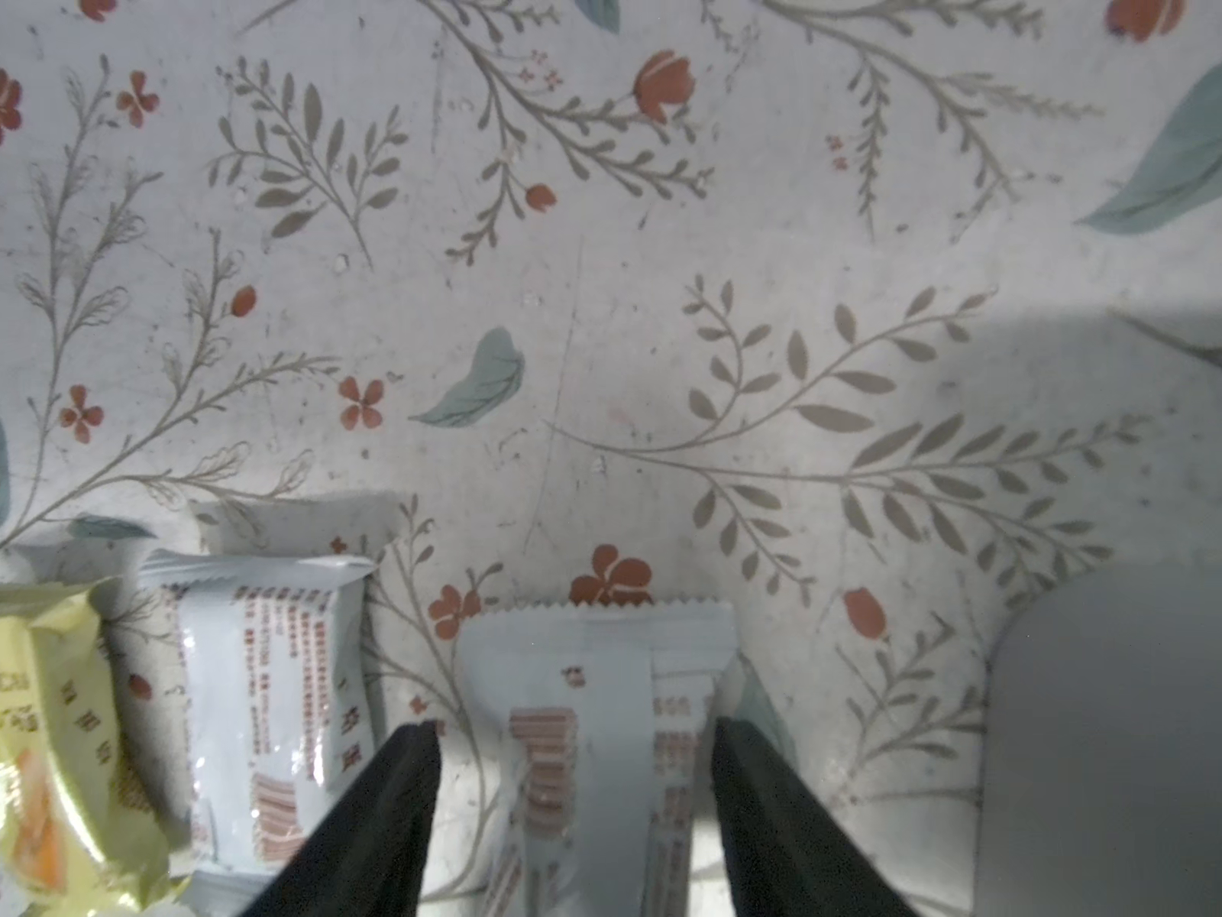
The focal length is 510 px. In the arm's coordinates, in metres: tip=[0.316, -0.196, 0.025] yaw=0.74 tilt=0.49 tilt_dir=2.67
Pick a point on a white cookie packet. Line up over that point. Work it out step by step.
White cookie packet: pixel (574, 659)
Where the gripper would land: (568, 748)
Error right in the picture ≈ 0.000 m
Error up in the picture ≈ 0.015 m
Picture right, in the arm's axes = (cos(yaw), sin(yaw)) = (cos(0.74), sin(0.74)) = (0.738, 0.674)
Picture up, in the arm's axes = (-sin(yaw), cos(yaw)) = (-0.674, 0.738)
Move = error right × picture right + error up × picture up = 0.000 × (0.738, 0.674) + 0.015 × (-0.674, 0.738) = (-0.010, 0.011) m
New position = tip + move = (0.316, -0.196) + (-0.010, 0.011) = (0.306, -0.185) m
Distance to move = √((-0.010)² + 0.011²) = 0.015 m
Lined up before the move (within 0.02 m)? 0.015 < 0.02, so yes
